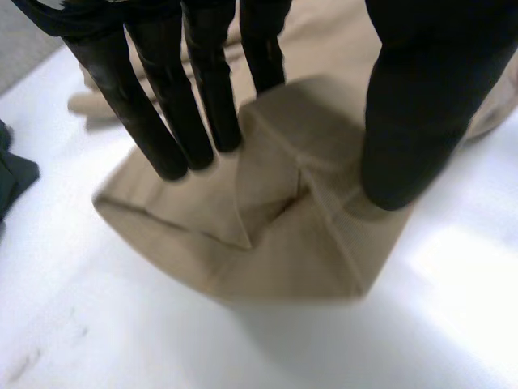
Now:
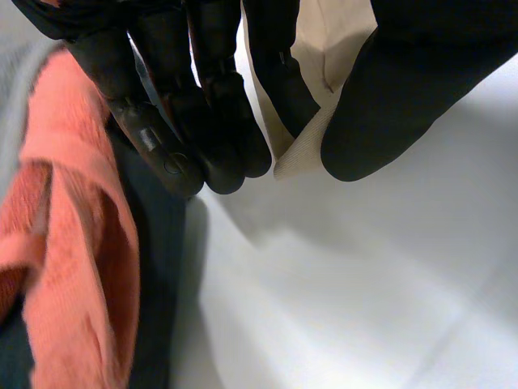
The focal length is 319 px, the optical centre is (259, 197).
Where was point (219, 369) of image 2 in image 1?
out of view
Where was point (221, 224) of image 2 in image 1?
[10, 238]
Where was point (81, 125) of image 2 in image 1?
out of view
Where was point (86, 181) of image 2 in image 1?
out of view
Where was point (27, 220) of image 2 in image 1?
out of view
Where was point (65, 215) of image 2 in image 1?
out of view
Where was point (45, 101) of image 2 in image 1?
out of view
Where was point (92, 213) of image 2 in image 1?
out of view
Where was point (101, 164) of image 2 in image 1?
out of view
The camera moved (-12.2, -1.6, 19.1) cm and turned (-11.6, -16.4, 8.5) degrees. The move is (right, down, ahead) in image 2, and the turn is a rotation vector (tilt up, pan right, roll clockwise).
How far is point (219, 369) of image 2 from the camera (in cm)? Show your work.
Match in image 1: out of view, so can't triangulate
Estimated depth ≈ 16.3 cm
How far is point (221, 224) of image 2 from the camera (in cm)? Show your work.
Match in image 1: (10, 238)
Lens distortion: small
Corrected for the turn = (10, 238) rotated by (11.6, 16.4, -8.5) degrees = (138, 196)
Parallax in x = 138 − 221 = -83 px
Pixels from centre = 138 − 259 = -121 px
Depth = (focal length × move right − pixels from centre × move ahead) ÷ parallax = (319 × (-12.2) − (-121) × 19.1) ÷ (-83) = (-3891.8 − (-2311.1)) ÷ (-83) = -1580.7 ÷ (-83) = 19.0 cm
